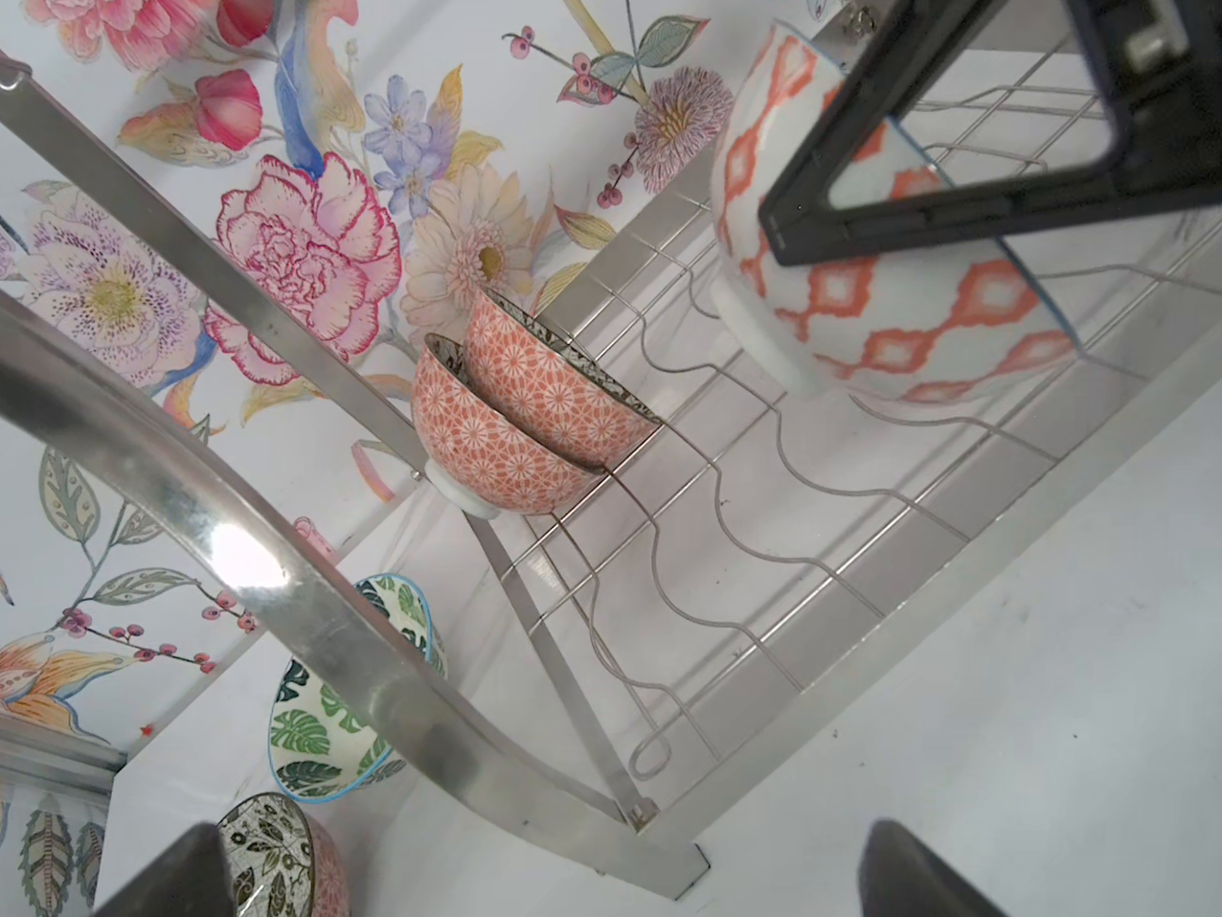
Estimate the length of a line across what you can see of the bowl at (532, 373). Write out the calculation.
Actual size ≈ 9.6 cm
Edge pixels: (470, 325), (630, 451)
Size in pixels = √((630 - 470)² + (451 - 325)²) = 204 px
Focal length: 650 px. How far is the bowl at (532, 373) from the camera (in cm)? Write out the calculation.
Depth = focal length · actual size / size in pixels = 650 · 9.6 / 204 = 30.6 cm
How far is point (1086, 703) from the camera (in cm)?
21.6
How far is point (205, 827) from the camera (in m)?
0.094
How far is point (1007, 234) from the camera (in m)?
0.112
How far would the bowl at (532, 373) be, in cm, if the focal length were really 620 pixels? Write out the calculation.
Depth = focal length · actual size / size in pixels = 620 · 9.6 / 204 = 29.2 cm
